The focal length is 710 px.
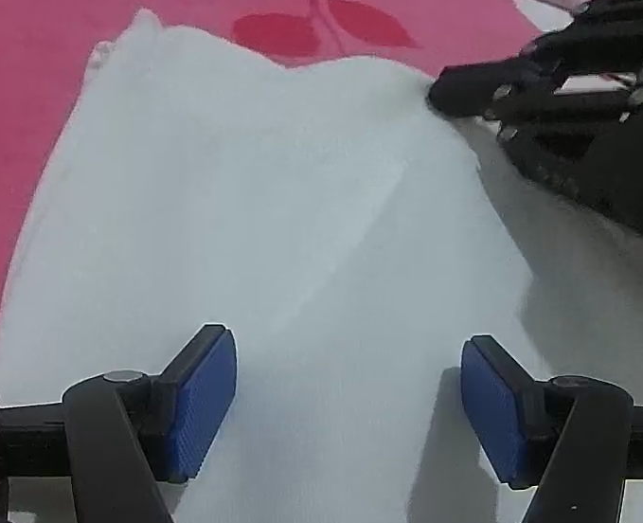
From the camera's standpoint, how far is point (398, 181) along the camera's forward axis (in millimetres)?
223

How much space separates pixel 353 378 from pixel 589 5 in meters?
0.185

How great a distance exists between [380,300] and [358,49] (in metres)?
0.191

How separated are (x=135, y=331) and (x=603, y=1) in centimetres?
21.4

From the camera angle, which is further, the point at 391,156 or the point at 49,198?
the point at 391,156

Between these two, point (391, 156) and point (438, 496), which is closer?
point (438, 496)

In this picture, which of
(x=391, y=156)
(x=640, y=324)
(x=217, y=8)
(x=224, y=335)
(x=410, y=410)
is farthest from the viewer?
(x=217, y=8)

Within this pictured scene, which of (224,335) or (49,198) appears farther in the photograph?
(49,198)

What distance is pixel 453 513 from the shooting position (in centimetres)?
14.8

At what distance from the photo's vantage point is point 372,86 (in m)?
0.277

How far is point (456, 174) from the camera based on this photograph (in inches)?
9.46

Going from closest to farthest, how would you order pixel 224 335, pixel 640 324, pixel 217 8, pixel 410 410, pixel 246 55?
pixel 224 335 → pixel 410 410 → pixel 640 324 → pixel 246 55 → pixel 217 8

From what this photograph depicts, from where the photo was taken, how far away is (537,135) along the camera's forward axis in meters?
0.230

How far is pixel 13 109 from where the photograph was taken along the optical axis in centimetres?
22.1

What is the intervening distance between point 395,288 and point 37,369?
9.5 centimetres

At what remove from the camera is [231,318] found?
166 mm

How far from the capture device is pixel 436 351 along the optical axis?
17.8cm

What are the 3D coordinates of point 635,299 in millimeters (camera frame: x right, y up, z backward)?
(102, -14, -217)

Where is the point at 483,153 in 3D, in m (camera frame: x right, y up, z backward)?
(0.060, 0.039, -0.258)

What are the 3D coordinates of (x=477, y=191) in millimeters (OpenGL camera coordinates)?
(53, 23, -237)

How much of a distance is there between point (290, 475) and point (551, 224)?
0.136 meters

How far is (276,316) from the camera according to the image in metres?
0.171

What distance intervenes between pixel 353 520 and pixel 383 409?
0.029m
